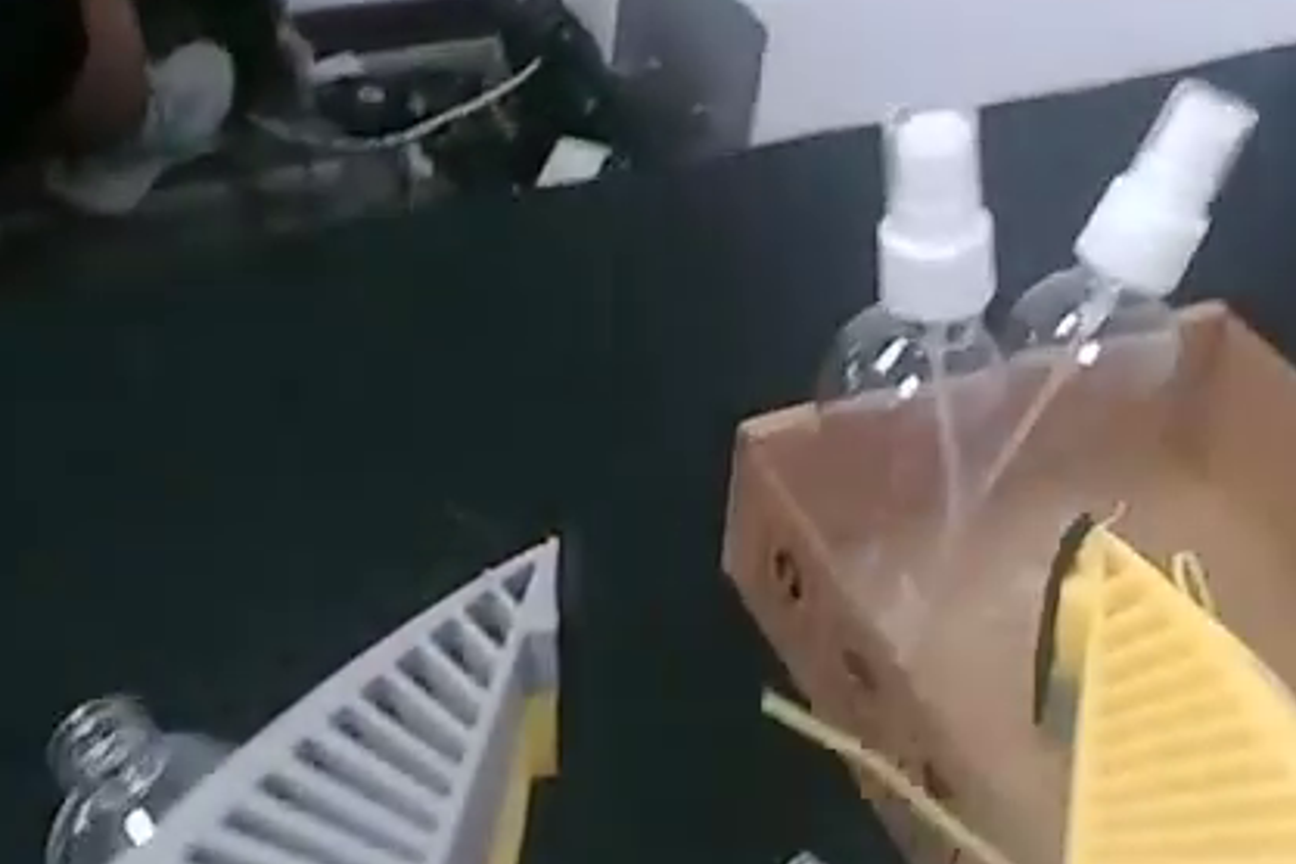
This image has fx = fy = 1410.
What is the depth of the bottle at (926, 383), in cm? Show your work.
Actual span ≈ 4.2 cm
Endpoints: (818, 383), (999, 383)
Apparent span = 999 - 818 = 181 px
Depth = focal length · actual span / apparent span = 1410 · 4.2 / 181 = 32.7 cm
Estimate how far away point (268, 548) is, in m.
0.352
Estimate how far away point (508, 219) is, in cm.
45.5
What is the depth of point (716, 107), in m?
1.352
